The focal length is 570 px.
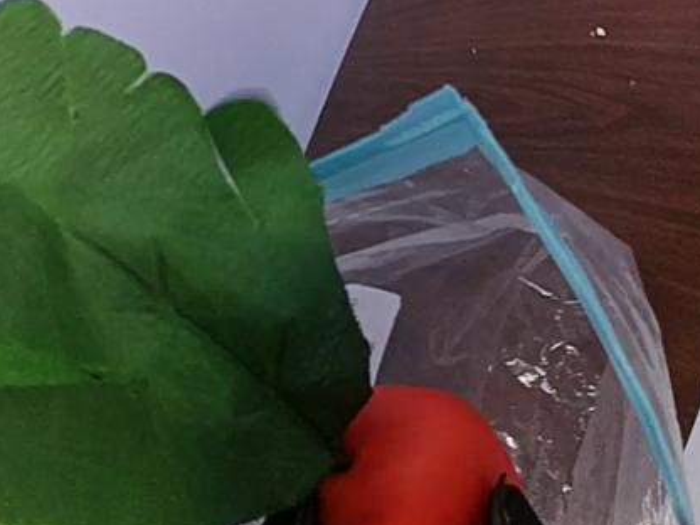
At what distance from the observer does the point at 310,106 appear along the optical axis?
68.7 cm

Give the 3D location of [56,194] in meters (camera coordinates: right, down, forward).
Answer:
(-0.040, -0.008, 0.071)

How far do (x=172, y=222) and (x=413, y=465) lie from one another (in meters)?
0.05

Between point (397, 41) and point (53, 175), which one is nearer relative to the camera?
point (53, 175)

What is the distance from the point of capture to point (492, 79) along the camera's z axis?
41.7cm

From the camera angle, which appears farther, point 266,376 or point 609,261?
point 609,261

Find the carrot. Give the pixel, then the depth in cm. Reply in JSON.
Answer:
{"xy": [408, 482], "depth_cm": 8.2}

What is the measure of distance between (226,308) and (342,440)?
28 mm

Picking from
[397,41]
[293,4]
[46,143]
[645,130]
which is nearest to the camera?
[46,143]

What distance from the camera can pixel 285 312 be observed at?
0.272 ft

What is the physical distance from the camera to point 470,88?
1.430 ft

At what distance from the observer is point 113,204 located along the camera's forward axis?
7.4cm

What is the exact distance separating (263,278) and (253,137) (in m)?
0.02

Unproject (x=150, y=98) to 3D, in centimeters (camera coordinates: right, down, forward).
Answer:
(-2.9, -2.3, 7.7)

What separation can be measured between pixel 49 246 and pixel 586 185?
0.31 meters

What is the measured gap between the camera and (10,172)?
0.222 ft

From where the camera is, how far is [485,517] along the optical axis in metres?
0.09

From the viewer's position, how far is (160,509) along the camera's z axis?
6.9cm
